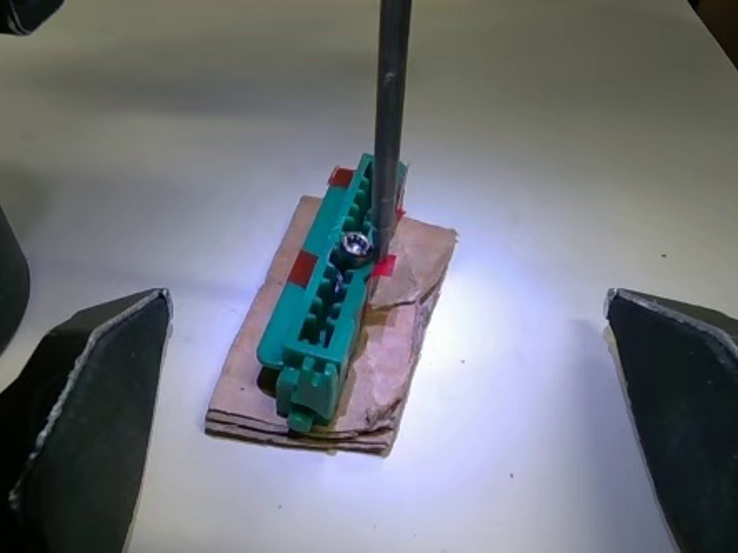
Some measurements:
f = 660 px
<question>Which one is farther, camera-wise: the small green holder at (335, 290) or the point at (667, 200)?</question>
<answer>The more distant is the point at (667, 200).</answer>
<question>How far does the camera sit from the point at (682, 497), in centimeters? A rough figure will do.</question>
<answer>The depth is 8 cm.</answer>
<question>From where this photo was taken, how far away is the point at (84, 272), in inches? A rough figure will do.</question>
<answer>5 in.</answer>
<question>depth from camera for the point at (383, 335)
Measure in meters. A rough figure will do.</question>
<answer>About 0.10 m.</answer>
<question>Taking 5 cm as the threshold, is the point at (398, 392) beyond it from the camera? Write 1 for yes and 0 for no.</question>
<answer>1</answer>
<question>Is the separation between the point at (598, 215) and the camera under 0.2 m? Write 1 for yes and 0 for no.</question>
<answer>1</answer>
